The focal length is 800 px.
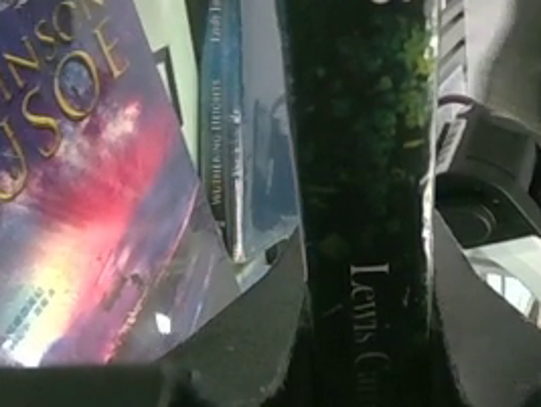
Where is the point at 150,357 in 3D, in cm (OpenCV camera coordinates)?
(-4.2, 5.5, 30.3)

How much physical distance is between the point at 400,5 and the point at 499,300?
0.168 ft

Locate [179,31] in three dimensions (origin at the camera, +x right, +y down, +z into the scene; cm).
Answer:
(-3.8, -7.3, 33.9)

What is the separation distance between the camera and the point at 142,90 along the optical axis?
28.7 cm

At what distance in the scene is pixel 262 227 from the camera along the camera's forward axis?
384mm

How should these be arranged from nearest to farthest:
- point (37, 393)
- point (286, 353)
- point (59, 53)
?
1. point (37, 393)
2. point (286, 353)
3. point (59, 53)

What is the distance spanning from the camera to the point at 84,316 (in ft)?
0.875

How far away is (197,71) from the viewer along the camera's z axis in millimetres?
357

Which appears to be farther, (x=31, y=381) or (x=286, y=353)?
(x=286, y=353)

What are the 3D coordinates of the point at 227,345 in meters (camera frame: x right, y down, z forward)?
(-0.004, 0.015, 0.090)

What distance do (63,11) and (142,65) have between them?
1.77 inches

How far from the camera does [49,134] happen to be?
0.244 m

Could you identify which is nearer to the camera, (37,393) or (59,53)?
(37,393)

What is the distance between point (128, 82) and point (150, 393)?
24.7cm

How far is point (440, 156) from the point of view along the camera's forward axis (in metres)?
0.494

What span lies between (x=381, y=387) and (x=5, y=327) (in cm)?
17.3

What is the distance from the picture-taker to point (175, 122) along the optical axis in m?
0.308

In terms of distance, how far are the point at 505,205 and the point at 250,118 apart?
180mm

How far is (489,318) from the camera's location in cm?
9.3

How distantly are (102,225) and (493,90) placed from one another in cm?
13.9

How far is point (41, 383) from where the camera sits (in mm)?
38

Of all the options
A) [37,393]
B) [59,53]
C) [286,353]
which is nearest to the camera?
[37,393]
